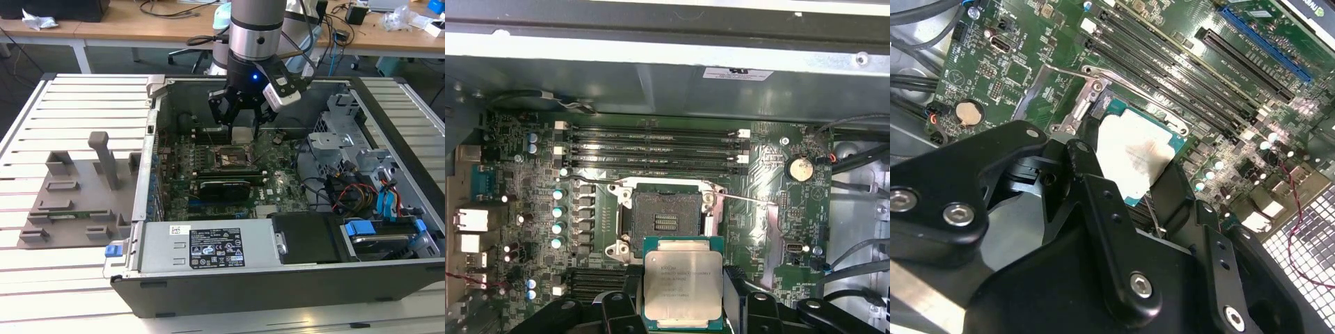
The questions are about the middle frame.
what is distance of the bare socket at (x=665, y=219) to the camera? 23.7cm.
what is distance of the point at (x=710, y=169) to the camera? 23.6cm.
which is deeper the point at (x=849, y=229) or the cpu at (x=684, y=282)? The point at (x=849, y=229).
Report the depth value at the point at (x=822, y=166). 24.0cm.
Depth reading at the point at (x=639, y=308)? 12.9cm.
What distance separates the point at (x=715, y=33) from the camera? 8.8cm.
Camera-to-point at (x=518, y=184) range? 23.8cm.
